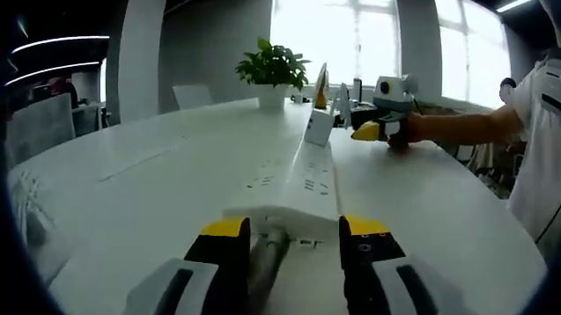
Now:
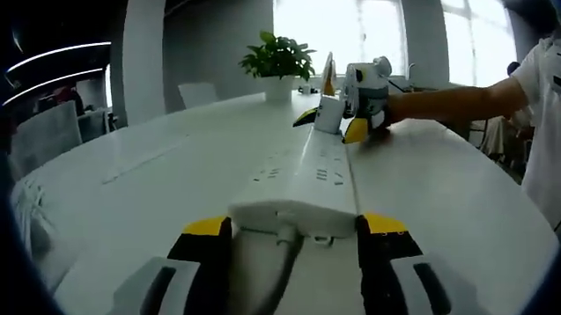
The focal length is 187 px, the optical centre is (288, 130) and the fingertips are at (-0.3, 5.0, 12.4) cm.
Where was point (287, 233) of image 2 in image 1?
[275, 236]
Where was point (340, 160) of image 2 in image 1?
[327, 172]
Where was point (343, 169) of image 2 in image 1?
[329, 180]
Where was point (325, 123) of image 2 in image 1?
[315, 136]
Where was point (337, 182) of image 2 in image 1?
[323, 192]
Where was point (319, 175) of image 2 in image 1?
[307, 185]
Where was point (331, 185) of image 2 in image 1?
[317, 194]
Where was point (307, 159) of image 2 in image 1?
[297, 169]
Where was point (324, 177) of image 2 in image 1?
[311, 187]
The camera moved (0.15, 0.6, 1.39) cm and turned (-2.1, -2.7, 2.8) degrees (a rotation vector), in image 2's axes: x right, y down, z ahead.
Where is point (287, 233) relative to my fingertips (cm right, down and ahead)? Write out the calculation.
Match in image 1: (275, 236)
Lens distortion: too large to triangulate
Estimated depth ≈ 10.6 cm
Right of the camera ≈ -0.1 cm
Down from the camera ≈ 6.6 cm
From the fingertips = (right, down, depth) − fingertips = (-0.1, 6.6, 10.6) − (-0.3, 5.0, 12.4) = (0.2, 1.6, -1.8) cm
Between the fingers? maybe
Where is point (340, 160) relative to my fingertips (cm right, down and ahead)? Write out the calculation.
Match in image 1: (327, 172)
Lens distortion: small
Without the rotation = (327, 172) rotated by (2.1, 2.7, -2.8) degrees = (338, 163)
Parallax in y = 163 − 160 = 3 px, too small to triangulate
Estimated depth ≈ 18.4 cm
Right of the camera ≈ 5.3 cm
Down from the camera ≈ 3.0 cm
From the fingertips = (right, down, depth) − fingertips = (5.3, 3.0, 18.4) − (-0.3, 5.0, 12.4) = (5.6, -2.0, 6.0) cm
Between the fingers? no
